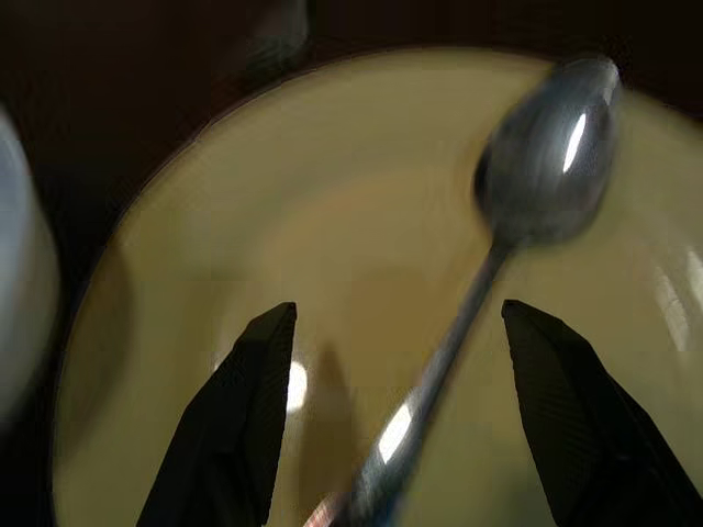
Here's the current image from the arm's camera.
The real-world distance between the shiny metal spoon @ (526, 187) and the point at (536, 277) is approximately 27 mm.
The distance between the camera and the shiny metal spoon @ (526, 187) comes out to 135 mm.
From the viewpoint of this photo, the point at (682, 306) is 128 mm away.
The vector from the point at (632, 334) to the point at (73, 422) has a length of 152 mm.
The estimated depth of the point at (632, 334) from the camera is 127 mm.
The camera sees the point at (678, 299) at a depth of 129 mm.
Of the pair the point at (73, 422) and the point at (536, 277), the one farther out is the point at (536, 277).
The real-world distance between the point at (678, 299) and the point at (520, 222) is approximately 50 mm.
